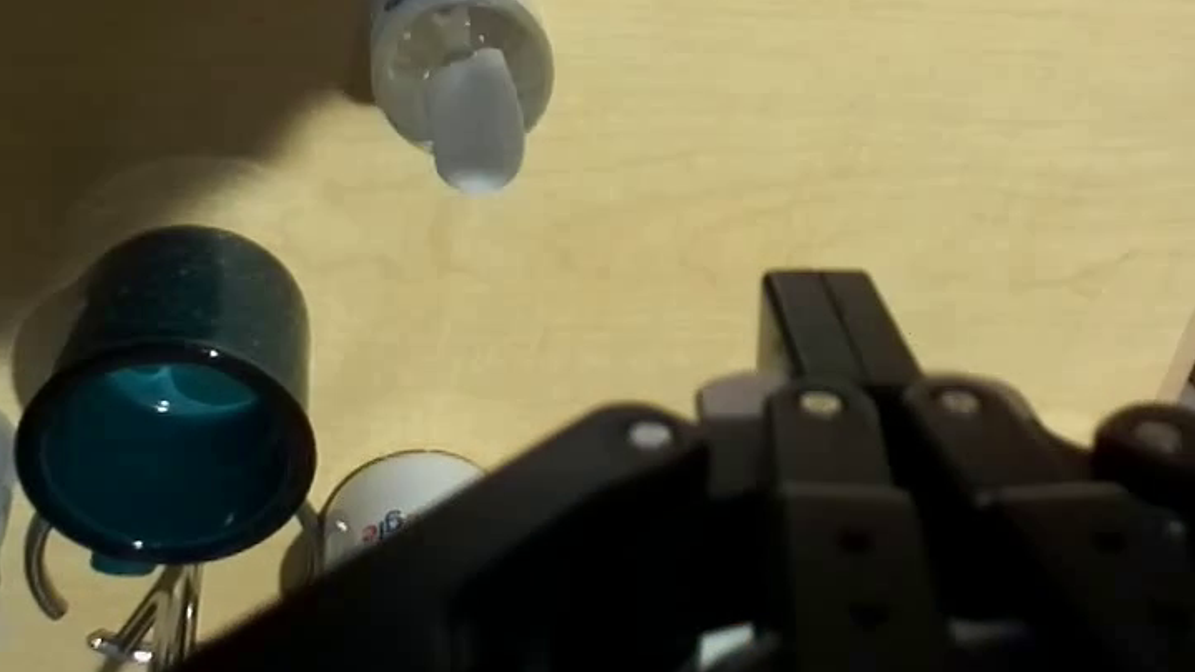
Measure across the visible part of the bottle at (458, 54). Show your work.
Real size ≈ 5.6 cm
Edge pixels: (378, 100), (531, 14)
Size in the image = sqrt((531 - 378)^2 + (100 - 14)^2) = 176 px
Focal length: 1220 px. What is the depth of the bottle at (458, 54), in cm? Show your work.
Distance from the camera = focal length * real size / size in the image = 1220 * 5.6 / 176 = 38.8 cm
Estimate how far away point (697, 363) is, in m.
0.591
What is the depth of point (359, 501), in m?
0.576
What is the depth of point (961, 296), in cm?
60.3
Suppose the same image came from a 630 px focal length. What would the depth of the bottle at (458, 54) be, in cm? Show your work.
Distance from the camera = focal length * real size / size in the image = 630 * 5.6 / 176 = 20.0 cm
